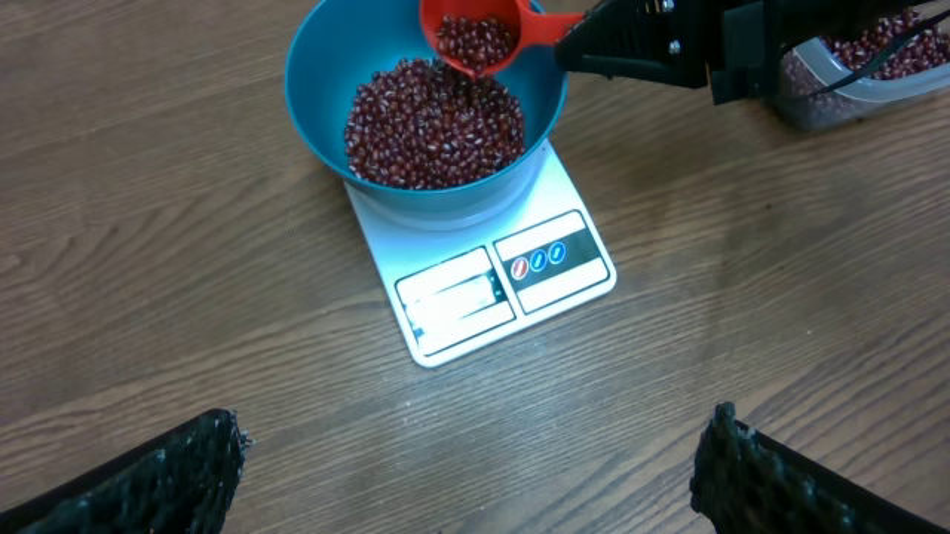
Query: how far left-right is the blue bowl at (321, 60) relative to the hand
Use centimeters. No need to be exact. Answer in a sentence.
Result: The horizontal offset in the image from the tool tip to the blue bowl at (321, 60) is 10 cm to the left.
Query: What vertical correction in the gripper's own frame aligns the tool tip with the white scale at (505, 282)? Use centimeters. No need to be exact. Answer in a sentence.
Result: In the gripper frame, the vertical correction needed to align with the white scale at (505, 282) is 8 cm down.
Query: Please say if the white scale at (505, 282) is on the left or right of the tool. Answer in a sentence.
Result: For alignment with the white scale at (505, 282), the direction of travel is right.
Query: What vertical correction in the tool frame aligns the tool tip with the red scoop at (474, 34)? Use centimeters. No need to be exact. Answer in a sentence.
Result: In the tool frame, the vertical correction needed to align with the red scoop at (474, 34) is 7 cm up.
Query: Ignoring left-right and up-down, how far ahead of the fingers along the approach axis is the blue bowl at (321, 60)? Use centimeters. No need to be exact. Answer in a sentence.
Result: For the fingertips to be even with the blue bowl at (321, 60), the arm must advance 26 cm.
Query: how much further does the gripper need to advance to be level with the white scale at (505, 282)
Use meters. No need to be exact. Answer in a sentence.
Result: The forward offset of the white scale at (505, 282) from the gripper's fingertips along the gripper's pointing direction is 0.22 m.
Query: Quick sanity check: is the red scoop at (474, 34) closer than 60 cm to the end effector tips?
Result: Yes.
